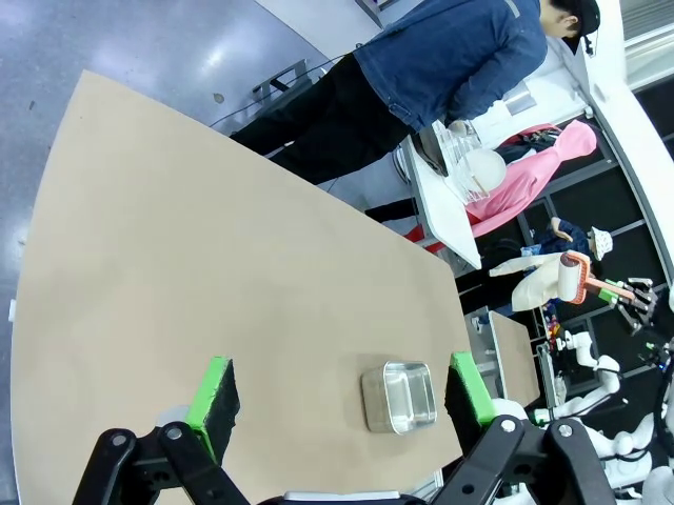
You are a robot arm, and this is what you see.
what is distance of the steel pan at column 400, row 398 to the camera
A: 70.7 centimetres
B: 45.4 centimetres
A
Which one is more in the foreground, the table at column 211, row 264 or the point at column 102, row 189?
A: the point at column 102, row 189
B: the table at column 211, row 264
A
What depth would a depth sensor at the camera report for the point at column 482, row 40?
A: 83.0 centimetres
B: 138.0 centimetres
A
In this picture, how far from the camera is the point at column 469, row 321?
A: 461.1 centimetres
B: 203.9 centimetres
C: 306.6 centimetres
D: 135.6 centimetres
B
